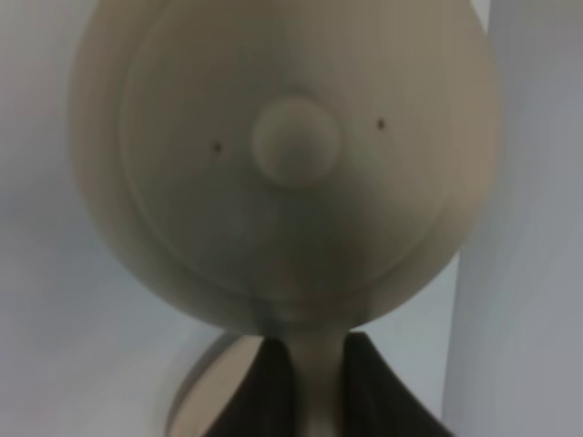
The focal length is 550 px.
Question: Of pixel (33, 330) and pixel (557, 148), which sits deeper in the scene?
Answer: pixel (557, 148)

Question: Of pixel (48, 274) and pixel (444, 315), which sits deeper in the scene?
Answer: pixel (444, 315)

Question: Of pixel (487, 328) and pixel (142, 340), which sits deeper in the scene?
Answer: pixel (487, 328)

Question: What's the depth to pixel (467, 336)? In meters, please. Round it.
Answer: 0.53

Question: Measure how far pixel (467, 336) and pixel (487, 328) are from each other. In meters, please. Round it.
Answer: 0.03

